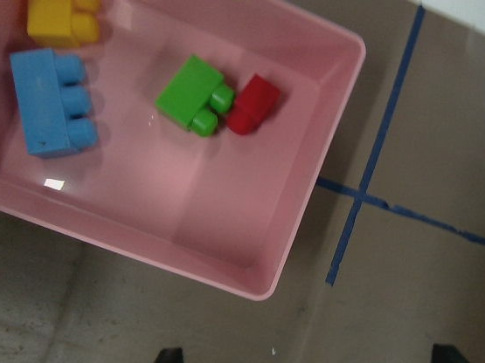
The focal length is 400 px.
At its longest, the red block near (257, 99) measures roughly sixty millimetres.
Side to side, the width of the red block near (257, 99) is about thirty-four millimetres.
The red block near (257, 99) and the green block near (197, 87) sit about fifty-nine millimetres from each other.
